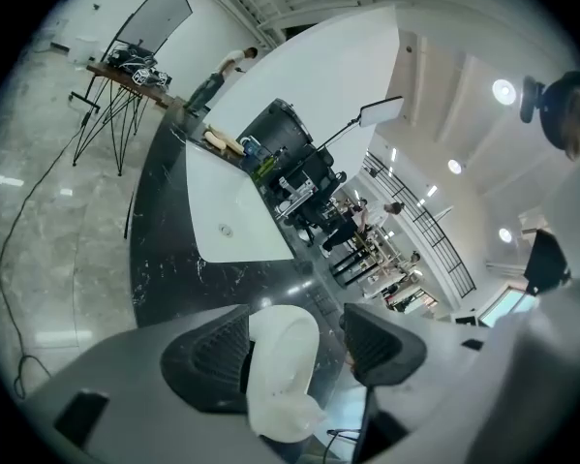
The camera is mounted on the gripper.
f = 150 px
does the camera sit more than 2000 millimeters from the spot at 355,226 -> Yes
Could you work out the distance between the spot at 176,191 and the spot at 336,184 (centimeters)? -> Around 211 centimeters.
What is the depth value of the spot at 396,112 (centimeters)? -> Looks like 92 centimeters.
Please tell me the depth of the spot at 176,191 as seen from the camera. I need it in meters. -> Close to 0.22 meters.
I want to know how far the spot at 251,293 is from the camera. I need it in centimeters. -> Around 22 centimeters.
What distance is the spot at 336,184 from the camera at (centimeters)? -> The spot at 336,184 sits about 203 centimeters away.
